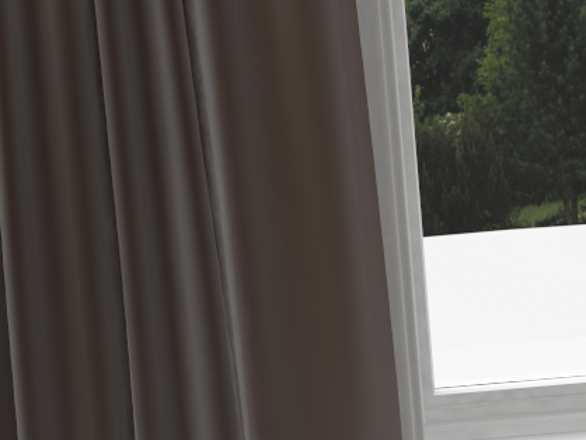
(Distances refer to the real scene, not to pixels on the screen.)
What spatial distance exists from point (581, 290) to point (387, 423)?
0.58 meters

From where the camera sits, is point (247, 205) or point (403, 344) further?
point (403, 344)

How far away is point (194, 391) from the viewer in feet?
3.97

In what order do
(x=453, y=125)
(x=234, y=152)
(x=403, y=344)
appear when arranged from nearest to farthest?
(x=234, y=152)
(x=403, y=344)
(x=453, y=125)

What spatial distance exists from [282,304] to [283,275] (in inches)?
1.1

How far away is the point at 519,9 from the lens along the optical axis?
1.66 m

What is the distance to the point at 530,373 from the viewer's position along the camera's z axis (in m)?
1.73

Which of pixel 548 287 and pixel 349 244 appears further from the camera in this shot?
pixel 548 287

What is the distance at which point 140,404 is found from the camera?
3.89 feet

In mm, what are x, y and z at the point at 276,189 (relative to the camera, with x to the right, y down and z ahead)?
(-16, -29, 1184)

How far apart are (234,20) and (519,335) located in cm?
75

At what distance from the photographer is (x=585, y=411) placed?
1.72 metres

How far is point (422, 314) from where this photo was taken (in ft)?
5.55

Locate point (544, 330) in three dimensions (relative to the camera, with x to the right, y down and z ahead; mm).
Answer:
(334, 148, 1724)

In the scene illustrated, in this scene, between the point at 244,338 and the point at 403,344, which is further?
the point at 403,344

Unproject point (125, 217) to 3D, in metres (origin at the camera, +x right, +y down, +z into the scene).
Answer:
(-0.16, 0.00, 1.16)

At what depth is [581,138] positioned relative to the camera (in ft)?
5.54

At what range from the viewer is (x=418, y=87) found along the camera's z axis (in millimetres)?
1668

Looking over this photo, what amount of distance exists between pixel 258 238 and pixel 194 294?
0.08 m

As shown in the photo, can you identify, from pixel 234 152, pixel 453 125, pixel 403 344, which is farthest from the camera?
pixel 453 125

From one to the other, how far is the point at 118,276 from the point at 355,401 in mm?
259

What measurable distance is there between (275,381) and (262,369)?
0.06 feet

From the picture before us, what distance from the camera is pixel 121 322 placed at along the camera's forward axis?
122 cm
